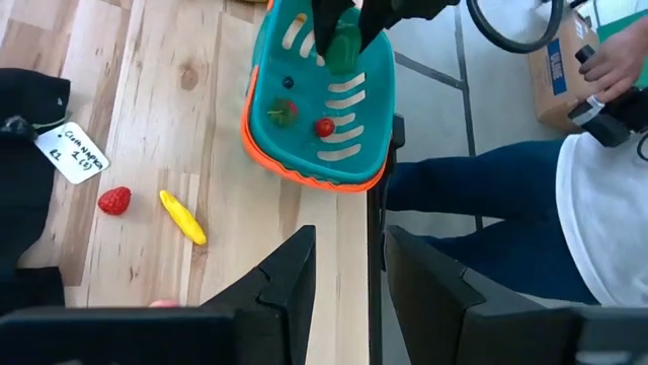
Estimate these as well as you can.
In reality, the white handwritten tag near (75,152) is 5.1 cm wide.
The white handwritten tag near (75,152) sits 29.5 cm from the camera.
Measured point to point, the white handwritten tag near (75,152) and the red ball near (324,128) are 26.7 cm apart.
